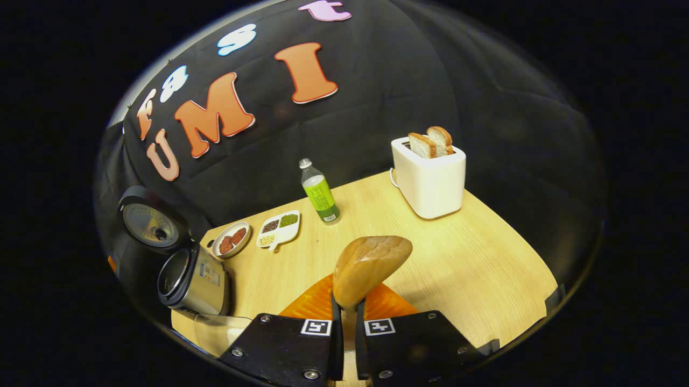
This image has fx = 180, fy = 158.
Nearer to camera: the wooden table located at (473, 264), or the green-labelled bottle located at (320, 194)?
The wooden table

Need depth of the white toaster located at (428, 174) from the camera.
Around 28.9 centimetres

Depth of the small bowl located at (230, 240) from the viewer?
Around 54.2 centimetres

